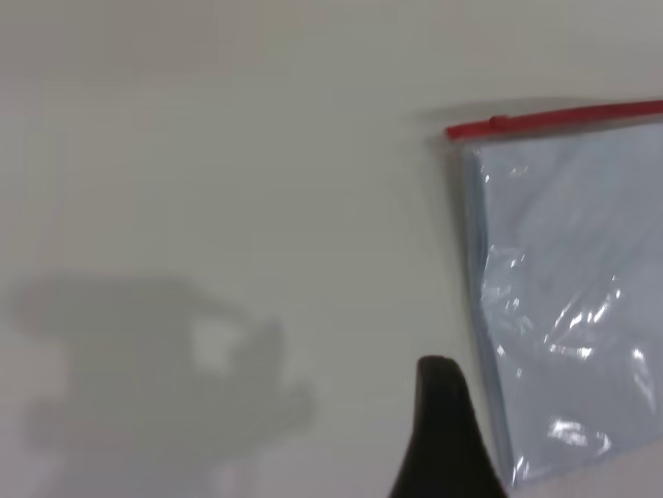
depth at the bag located at x=570, y=301 ... 44 centimetres
camera-to-spot at pixel x=450, y=84 distance ... 43 centimetres
the spot at pixel x=482, y=400 distance from viewpoint ... 41 centimetres
camera range to the zipper located at x=559, y=119 ... 44 centimetres
depth at the spot at pixel x=220, y=99 ... 39 centimetres
